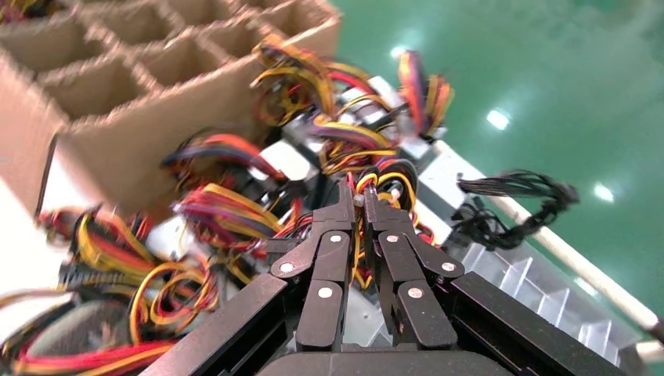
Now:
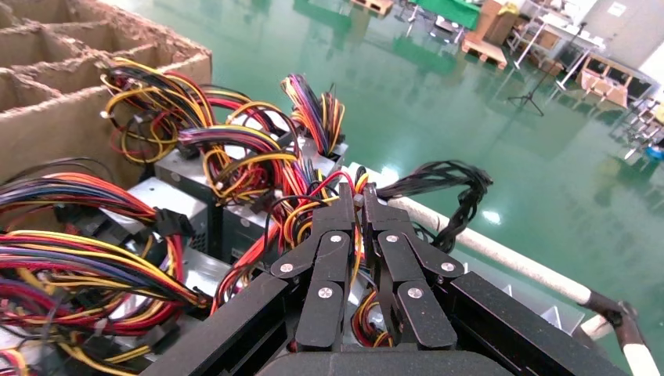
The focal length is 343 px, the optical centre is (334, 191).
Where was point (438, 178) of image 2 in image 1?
[523, 187]
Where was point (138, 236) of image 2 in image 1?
[270, 194]
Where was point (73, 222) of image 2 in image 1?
[233, 172]
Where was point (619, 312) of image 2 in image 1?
out of view
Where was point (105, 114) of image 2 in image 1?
[254, 84]
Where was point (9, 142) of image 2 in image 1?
[193, 103]
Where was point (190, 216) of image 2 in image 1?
[305, 181]
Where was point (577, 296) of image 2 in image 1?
[641, 320]
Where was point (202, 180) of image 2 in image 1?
[315, 149]
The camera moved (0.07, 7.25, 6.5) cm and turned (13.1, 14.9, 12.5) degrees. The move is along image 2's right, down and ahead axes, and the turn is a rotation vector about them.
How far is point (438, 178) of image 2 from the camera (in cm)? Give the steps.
Same point in image 1: (523, 187)
Lens distortion: small
Without the rotation = (523, 187) rotated by (-13.1, -14.9, -12.5) degrees = (424, 234)
Parallax in y = 234 − 178 = 56 px
Pixels from centre = 234 − 191 = 43 px
Depth = (focal length × move down − pixels from centre × move ahead) / parallax = (343 × 7.25 − 43 × 6.5) / 56 = (2486.75 − 279.5) / 56 = 2207.25 / 56 = 39.4 cm
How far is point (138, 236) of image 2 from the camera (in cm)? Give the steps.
Same point in image 1: (270, 194)
Lens distortion: small
Without the rotation = (270, 194) rotated by (-13.1, -14.9, -12.5) degrees = (179, 304)
Parallax in y = 304 − 236 = 68 px
Pixels from centre = 304 − 191 = 113 px
Depth = (focal length × move down − pixels from centre × move ahead) / parallax = (343 × 7.25 − 113 × 6.5) / 68 = (2486.75 − 734.5) / 68 = 1752.25 / 68 = 25.8 cm
